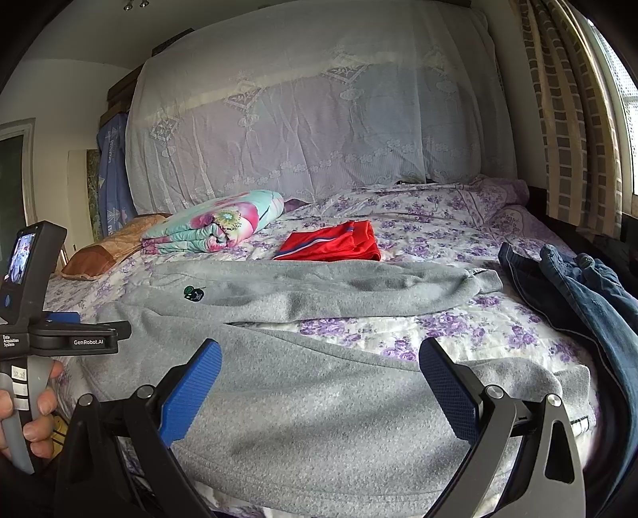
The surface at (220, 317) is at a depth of 29.1 cm.
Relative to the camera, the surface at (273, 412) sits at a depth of 17.6 cm.
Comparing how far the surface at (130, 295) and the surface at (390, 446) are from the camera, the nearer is the surface at (390, 446).
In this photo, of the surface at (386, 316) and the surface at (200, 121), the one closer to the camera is the surface at (386, 316).
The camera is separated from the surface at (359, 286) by 39.6 cm.
